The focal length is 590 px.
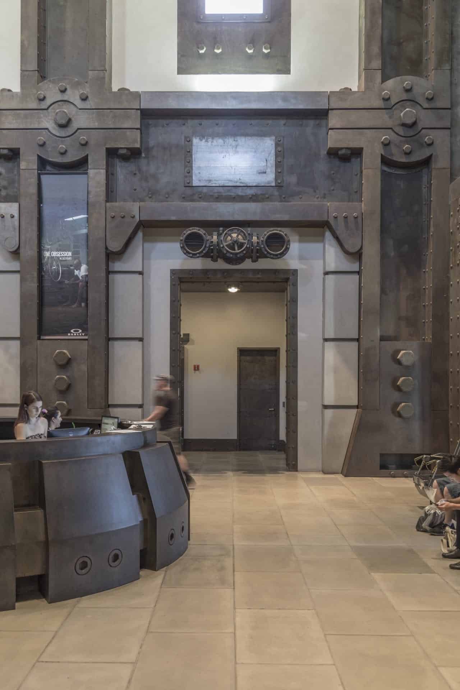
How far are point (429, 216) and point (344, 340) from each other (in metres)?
2.58

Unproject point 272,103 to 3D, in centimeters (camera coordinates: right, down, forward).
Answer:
(72, -413, 1006)

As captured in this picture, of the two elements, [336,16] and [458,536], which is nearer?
[458,536]

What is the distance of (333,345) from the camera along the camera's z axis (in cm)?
1028

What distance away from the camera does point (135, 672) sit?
3.58 m

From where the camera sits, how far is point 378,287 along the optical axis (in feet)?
32.9

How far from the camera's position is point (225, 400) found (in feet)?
46.6

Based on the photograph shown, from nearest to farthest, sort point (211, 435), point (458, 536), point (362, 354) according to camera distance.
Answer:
point (458, 536) < point (362, 354) < point (211, 435)

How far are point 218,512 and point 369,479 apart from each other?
10.9ft

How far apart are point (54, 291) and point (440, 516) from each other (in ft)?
23.1

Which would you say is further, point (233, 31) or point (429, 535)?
point (233, 31)

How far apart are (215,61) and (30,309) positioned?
5447 mm

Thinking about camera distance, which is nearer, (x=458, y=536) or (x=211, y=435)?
(x=458, y=536)

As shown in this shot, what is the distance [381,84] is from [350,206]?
2.12m

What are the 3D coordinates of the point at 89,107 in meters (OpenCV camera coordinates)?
(-2.40, -4.04, 10.02)

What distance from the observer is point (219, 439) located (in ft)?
46.3

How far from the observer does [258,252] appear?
10102mm

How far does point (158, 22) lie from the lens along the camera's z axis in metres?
10.4

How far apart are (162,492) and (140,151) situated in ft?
21.9

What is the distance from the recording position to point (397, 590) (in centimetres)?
498

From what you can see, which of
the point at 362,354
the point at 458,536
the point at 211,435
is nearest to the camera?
the point at 458,536

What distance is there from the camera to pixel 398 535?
260 inches

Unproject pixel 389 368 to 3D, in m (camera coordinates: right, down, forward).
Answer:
(2.72, 0.40, 10.02)
